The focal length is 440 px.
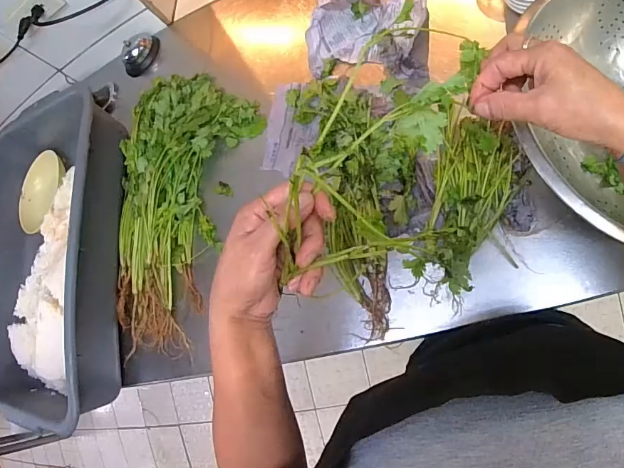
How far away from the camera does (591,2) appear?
0.370 m

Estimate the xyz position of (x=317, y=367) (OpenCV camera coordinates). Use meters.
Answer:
(0.006, 0.424, 1.371)

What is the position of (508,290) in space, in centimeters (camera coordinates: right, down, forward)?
(21.0, 6.1, 43.4)

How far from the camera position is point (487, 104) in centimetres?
28.0

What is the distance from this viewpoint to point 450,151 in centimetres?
47.2

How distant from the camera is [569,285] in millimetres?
413

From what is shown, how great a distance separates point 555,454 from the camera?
17.1cm

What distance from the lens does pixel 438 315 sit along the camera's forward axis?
1.519 ft

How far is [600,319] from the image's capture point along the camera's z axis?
1.004m

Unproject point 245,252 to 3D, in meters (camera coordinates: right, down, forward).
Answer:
(-0.049, 0.013, 0.320)

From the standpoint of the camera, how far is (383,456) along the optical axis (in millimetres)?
219

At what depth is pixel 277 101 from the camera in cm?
58.0
